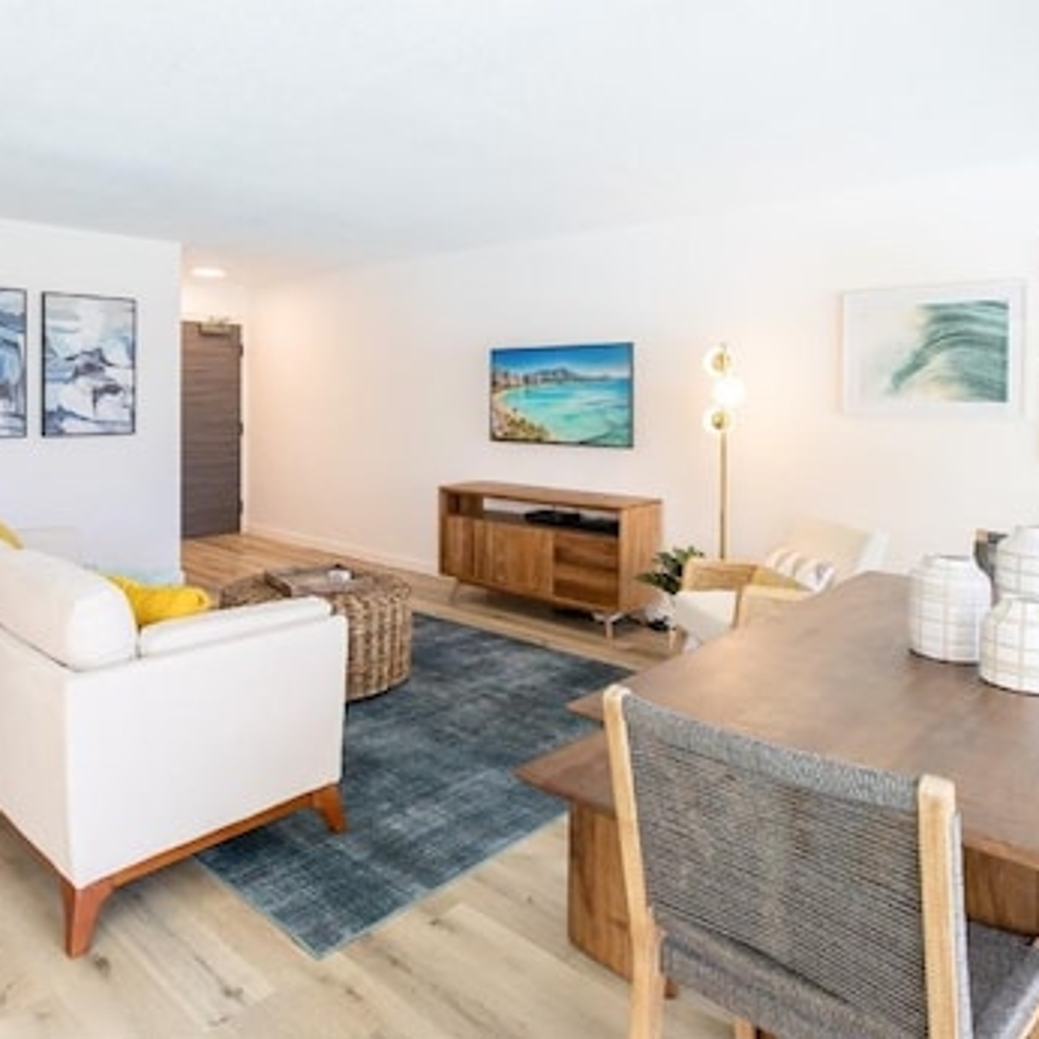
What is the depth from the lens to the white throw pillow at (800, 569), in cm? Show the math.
Opposite edges: (766, 557), (834, 579)
Physical span across the line of sight ≈ 30.0 cm
Span in the image = √((834 − 766)² + (579 − 557)²) = 71 px
Focal length ≈ 830 px
Depth = focal length × physical span ÷ span in the image = 830 × 30.0 ÷ 71 = 350.7 cm
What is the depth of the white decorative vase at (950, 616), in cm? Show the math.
Opposite edges: (950, 554), (950, 663)
Physical span across the line of sight ≈ 24.6 cm
Span in the image = 663 − 554 = 109 px
Depth = focal length × physical span ÷ span in the image = 830 × 24.6 ÷ 109 = 187.3 cm
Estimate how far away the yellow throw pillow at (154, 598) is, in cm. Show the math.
Opposite edges: (114, 586), (213, 598)
Physical span across the line of sight ≈ 30.7 cm
Span in the image = √((213 − 114)² + (598 − 586)²) = 100 px
Depth = focal length × physical span ÷ span in the image = 830 × 30.7 ÷ 100 = 254.8 cm
